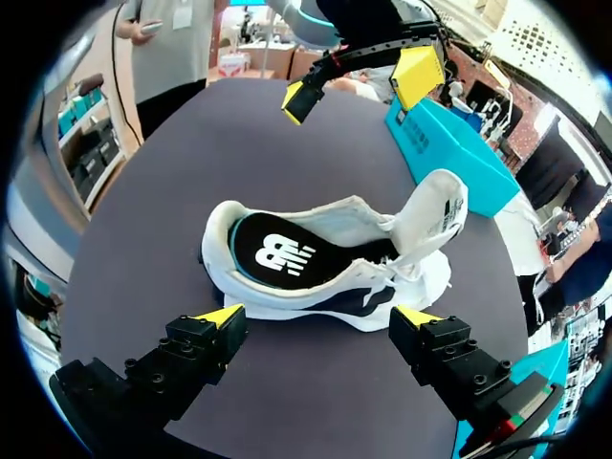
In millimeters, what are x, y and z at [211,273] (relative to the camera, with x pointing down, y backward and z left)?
(30, -138, 83)

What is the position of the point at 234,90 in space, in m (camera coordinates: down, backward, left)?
(-0.485, -0.502, 0.283)

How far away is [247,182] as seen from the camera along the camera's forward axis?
0.295 m

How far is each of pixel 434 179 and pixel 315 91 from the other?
0.121 metres

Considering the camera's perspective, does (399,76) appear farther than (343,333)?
No

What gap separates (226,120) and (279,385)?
512 millimetres

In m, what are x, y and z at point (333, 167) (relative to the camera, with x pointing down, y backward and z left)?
(-0.124, -0.357, -0.026)

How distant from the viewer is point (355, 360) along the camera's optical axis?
19.4 centimetres

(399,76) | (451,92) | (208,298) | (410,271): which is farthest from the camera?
(451,92)

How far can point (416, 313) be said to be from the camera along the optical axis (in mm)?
90

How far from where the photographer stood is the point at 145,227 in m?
0.213

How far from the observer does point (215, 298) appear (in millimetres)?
196

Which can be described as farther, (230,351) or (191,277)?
(191,277)

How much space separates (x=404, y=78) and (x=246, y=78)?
83.0 cm

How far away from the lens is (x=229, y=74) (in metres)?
1.429

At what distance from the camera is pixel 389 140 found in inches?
19.25

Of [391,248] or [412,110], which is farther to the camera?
[412,110]

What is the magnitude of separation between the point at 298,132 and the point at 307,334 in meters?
0.393

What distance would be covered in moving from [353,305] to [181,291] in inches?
7.56

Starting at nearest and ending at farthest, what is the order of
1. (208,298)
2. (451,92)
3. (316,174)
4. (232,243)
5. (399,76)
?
1. (399,76)
2. (232,243)
3. (208,298)
4. (316,174)
5. (451,92)

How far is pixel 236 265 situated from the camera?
0.426 ft

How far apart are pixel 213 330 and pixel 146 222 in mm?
265

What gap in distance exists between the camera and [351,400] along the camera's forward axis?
16.6 cm
